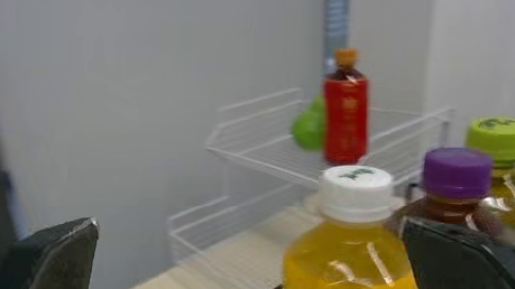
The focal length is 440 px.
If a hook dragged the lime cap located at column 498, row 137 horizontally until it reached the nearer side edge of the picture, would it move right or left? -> right
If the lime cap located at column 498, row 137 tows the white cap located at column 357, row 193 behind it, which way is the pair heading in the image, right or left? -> right
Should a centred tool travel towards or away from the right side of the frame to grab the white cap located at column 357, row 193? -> towards
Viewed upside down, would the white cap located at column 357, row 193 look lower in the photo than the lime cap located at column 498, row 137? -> no
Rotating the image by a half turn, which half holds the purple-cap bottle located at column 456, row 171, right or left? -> left
